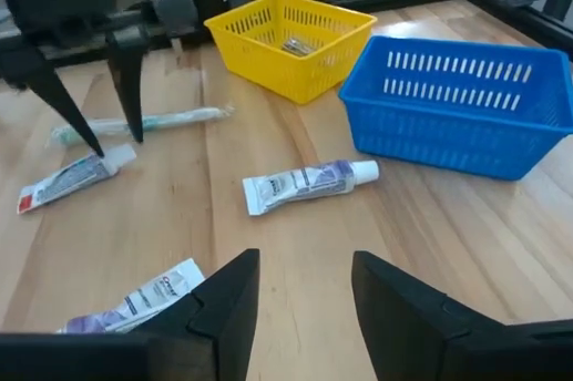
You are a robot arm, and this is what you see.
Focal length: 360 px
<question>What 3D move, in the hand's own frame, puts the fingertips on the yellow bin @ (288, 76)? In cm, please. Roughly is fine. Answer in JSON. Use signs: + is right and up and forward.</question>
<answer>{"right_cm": 0, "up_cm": 5, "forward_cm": 26}</answer>
